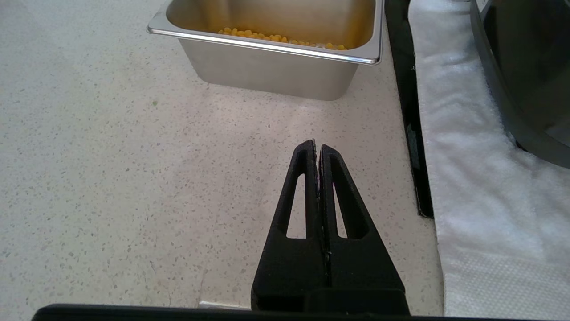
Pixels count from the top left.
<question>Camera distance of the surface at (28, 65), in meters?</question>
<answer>0.414m</answer>
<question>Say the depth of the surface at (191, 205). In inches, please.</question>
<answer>12.0in</answer>
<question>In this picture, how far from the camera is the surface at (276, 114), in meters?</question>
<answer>0.376m</answer>
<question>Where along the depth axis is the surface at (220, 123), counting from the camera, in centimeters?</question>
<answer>36.4cm</answer>
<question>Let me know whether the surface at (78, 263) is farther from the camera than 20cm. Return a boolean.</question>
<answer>true</answer>
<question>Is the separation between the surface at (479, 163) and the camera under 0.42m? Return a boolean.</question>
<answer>true</answer>
